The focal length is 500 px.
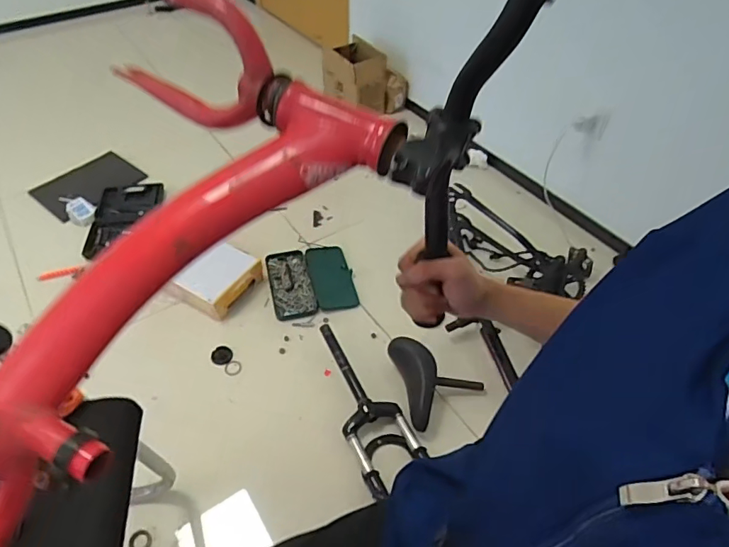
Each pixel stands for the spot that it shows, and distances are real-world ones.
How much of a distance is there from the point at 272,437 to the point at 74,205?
3.525 feet

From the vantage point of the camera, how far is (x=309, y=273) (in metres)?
1.494

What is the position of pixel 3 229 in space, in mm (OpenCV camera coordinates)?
(-1203, -147, 1615)

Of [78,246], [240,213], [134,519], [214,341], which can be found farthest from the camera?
[78,246]

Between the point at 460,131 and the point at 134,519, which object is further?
the point at 134,519

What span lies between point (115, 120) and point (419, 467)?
5.960 feet

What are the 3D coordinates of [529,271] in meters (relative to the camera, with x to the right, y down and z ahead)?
(0.462, -0.007, 1.418)

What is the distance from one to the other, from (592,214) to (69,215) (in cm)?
168.7

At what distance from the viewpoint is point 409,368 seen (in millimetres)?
1215

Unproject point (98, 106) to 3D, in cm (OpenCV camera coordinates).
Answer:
(-99.6, -62.5, 182.8)

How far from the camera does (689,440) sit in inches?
7.83

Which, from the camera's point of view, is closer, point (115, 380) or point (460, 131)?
point (460, 131)

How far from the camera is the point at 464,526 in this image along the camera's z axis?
1.310ft

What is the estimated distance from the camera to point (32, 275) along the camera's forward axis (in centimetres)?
149.1

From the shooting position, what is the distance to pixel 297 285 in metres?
1.461

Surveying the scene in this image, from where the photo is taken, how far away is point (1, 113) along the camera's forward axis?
6.758ft

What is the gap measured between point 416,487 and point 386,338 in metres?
0.820

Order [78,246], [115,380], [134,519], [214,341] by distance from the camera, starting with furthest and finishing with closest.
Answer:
[78,246] → [214,341] → [115,380] → [134,519]

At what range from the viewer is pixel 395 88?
2.027m

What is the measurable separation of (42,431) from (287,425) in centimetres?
95.3

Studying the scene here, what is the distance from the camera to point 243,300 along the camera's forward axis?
1412 millimetres

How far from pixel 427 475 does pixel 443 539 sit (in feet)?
0.351

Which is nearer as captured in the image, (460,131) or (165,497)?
(460,131)
